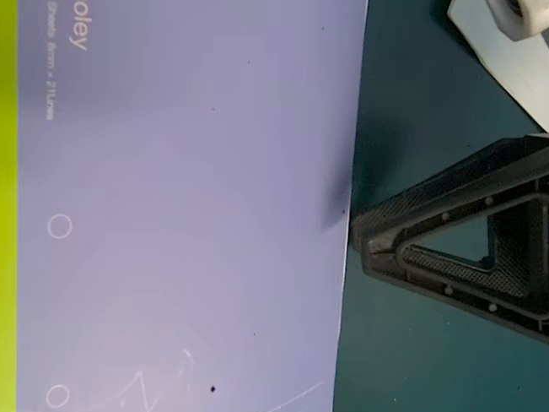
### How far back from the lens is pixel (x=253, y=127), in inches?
7.8

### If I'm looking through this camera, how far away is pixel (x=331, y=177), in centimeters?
23.1

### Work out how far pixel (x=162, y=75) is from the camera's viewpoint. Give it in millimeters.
170

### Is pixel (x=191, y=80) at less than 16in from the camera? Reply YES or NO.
YES

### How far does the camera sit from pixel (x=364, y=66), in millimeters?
237

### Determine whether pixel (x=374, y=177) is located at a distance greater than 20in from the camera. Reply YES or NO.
NO

